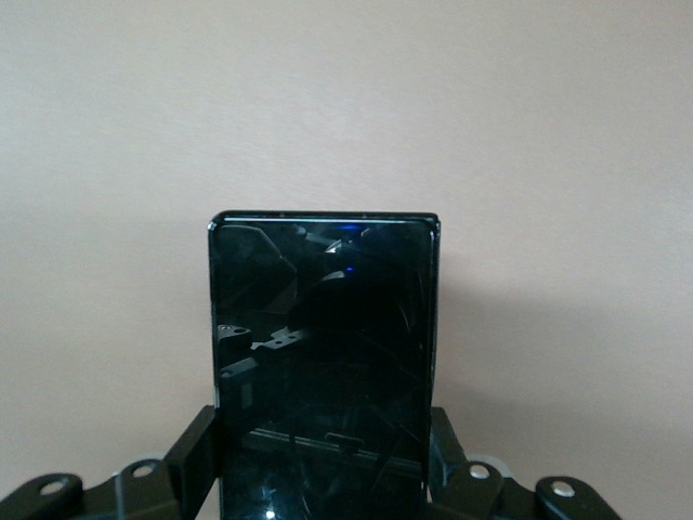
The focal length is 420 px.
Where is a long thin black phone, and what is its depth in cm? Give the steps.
Pixel: (323, 297)
Endpoints: (214, 365), (433, 365)
Size in the image = 433 - 214 = 219 px
Real size ≈ 7.1 cm
Depth = focal length · real size / size in the image = 420 · 7.1 / 219 = 13.6 cm
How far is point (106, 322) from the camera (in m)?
0.23
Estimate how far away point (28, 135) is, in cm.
21.8
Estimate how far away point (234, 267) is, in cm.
13.2
